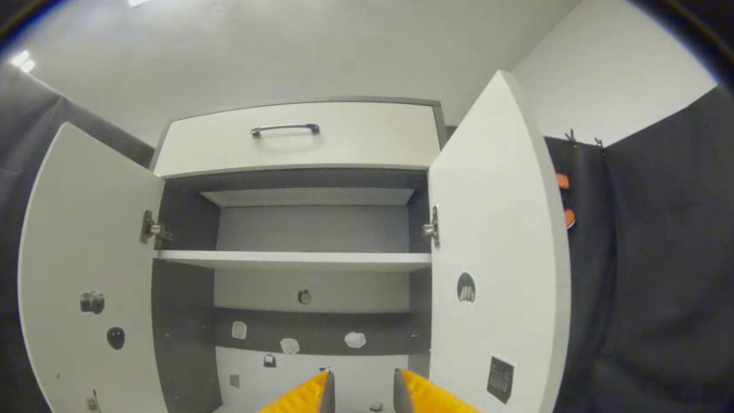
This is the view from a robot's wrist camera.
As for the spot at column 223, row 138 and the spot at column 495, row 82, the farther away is the spot at column 223, row 138.
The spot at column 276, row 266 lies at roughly 19 inches from the camera.
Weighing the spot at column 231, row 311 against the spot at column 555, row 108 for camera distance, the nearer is the spot at column 231, row 311.
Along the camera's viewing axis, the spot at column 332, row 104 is 19 inches out.
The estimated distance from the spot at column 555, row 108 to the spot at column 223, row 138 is 74 inches.
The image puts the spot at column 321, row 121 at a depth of 18 inches.
